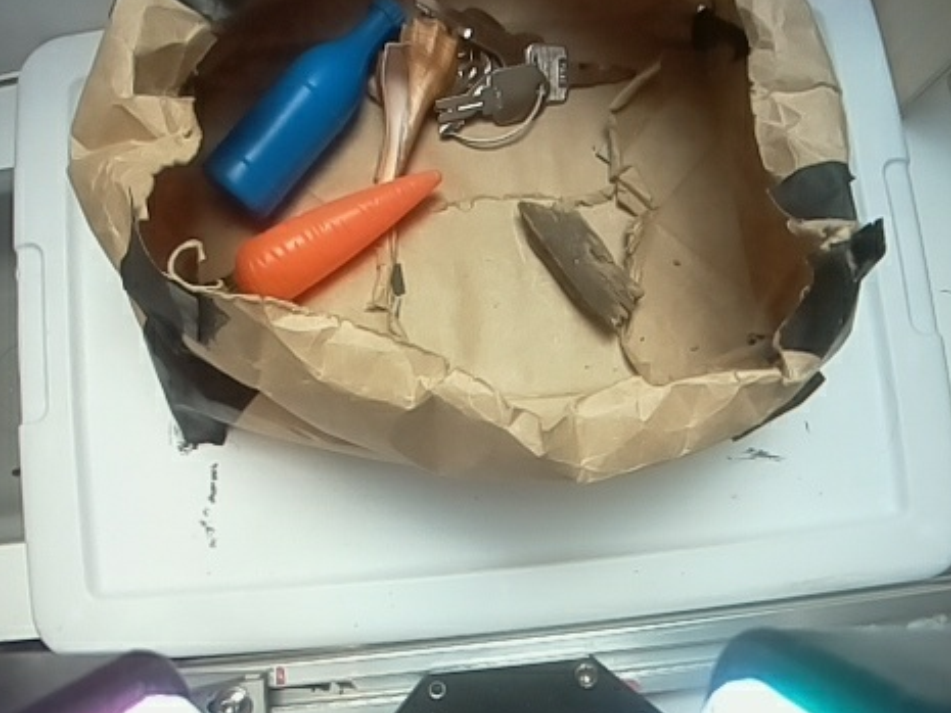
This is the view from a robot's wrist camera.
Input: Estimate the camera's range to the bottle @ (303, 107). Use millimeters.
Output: 286 mm
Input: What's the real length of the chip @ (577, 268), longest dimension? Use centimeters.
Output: 7 cm
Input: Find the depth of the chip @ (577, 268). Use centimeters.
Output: 29 cm
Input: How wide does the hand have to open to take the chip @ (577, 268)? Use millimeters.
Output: 25 mm
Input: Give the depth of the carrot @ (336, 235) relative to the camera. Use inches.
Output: 11 in
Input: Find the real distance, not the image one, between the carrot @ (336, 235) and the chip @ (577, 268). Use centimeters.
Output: 10 cm
